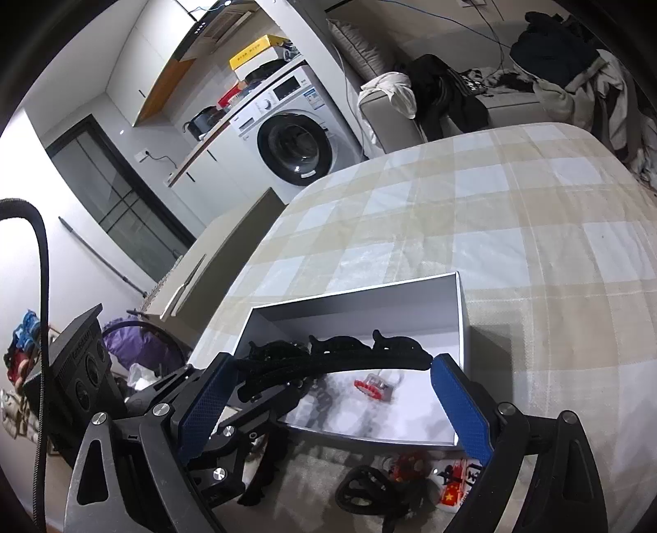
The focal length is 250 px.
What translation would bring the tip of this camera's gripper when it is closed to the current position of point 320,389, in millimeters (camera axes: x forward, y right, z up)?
(82, -14, -57)

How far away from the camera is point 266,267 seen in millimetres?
427

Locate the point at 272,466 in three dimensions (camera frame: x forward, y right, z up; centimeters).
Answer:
(17.1, -5.4, -15.7)

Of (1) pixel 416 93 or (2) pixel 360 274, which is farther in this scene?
(1) pixel 416 93

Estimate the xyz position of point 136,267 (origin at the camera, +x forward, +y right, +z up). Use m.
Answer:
(1.191, -1.212, 0.105)

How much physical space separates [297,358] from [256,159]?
1.550 metres

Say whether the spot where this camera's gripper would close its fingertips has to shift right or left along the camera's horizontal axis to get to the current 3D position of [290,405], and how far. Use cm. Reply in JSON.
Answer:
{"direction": "left", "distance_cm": 2.9}

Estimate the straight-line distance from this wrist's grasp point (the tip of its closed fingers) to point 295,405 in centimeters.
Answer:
4.9

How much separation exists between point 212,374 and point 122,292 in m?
1.582

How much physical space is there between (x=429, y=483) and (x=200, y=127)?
210.0 cm

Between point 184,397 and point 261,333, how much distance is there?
15.6 cm

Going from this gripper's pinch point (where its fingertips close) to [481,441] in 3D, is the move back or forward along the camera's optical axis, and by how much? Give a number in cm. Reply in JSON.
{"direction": "back", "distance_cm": 6.7}

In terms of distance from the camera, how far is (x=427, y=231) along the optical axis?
274 mm

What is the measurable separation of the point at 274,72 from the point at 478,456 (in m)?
1.596

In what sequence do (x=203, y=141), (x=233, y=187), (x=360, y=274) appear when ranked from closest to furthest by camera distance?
(x=360, y=274)
(x=203, y=141)
(x=233, y=187)

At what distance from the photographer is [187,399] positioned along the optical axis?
0.237 ft

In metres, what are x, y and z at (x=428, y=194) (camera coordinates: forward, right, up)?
(0.319, 0.130, 0.124)

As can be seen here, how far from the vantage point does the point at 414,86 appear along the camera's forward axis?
0.781 meters

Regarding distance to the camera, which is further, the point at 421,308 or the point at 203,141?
the point at 203,141

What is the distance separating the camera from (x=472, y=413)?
0.234ft

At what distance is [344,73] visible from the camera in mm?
891

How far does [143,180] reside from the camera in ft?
5.424

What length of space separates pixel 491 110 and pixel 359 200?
78.8cm

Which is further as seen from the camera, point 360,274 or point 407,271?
point 360,274

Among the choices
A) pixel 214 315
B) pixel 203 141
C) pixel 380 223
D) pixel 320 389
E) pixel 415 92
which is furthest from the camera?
pixel 203 141

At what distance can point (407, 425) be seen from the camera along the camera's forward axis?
0.499ft

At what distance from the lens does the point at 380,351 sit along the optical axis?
0.116 m
